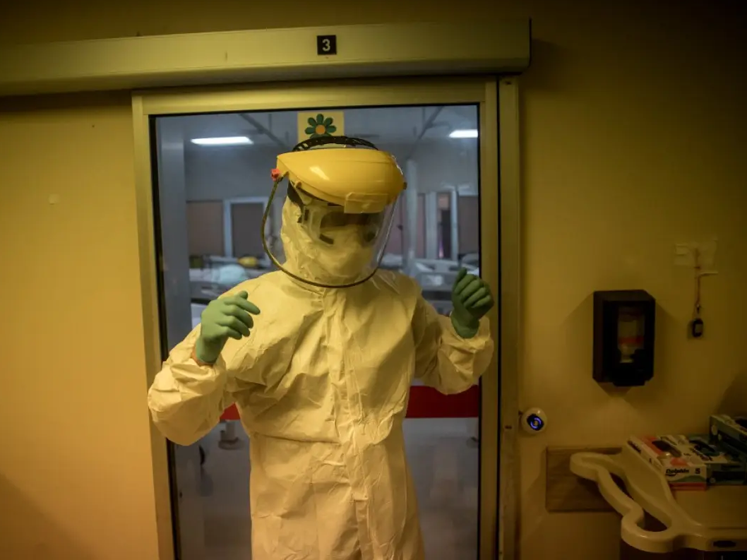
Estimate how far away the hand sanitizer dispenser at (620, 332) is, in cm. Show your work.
Endpoints: (623, 290), (623, 386)
Actual span ≈ 26.4 cm
Apparent span = 386 - 290 = 96 px
Focal length ≈ 520 px
Depth = focal length × actual span / apparent span = 520 × 26.4 / 96 = 143.0 cm
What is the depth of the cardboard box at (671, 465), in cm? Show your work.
Endpoints: (627, 441), (705, 487)
Actual span ≈ 22.7 cm
Apparent span = √((705 - 627)² + (487 - 441)²) = 91 px
Depth = focal length × actual span / apparent span = 520 × 22.7 / 91 = 129.7 cm
